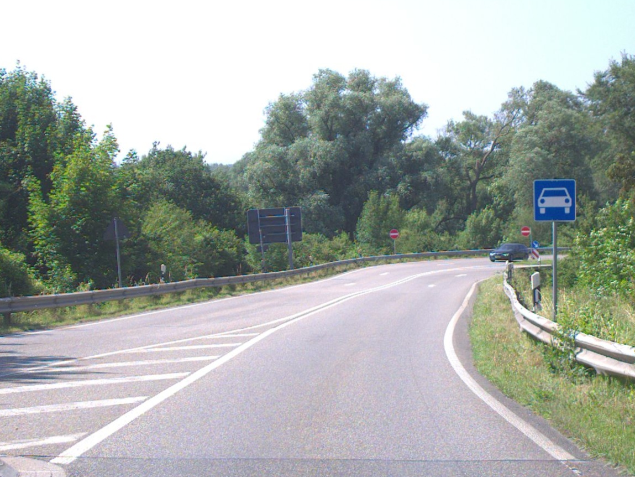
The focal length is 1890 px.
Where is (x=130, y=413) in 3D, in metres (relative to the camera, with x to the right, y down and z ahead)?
(-1.70, 1.58, 17.22)

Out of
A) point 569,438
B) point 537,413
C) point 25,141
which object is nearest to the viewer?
point 569,438

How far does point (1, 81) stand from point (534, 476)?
207 ft

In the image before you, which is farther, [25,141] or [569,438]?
[25,141]

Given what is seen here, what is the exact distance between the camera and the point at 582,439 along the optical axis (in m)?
15.2

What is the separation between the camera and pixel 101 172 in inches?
2671

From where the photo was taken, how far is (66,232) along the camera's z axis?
68825mm

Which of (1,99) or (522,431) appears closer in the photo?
(522,431)

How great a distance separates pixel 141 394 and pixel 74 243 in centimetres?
4867

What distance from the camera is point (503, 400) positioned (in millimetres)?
19541

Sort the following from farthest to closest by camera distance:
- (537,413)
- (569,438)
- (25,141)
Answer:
(25,141)
(537,413)
(569,438)

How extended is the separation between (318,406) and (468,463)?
4916 mm

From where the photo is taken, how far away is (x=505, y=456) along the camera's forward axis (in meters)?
13.9

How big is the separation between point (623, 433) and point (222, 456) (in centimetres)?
328

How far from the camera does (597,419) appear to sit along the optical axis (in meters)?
15.8

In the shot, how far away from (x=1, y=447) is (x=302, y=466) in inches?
96.0

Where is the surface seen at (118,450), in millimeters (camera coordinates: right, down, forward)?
(-1466, 1553, 13928)

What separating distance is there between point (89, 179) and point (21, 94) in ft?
25.1

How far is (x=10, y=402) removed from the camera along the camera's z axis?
1848 centimetres

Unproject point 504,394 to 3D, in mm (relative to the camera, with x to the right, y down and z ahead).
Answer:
(2032, 1677, 20529)

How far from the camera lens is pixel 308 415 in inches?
685

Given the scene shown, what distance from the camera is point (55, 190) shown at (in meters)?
67.5

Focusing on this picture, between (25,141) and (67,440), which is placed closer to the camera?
(67,440)
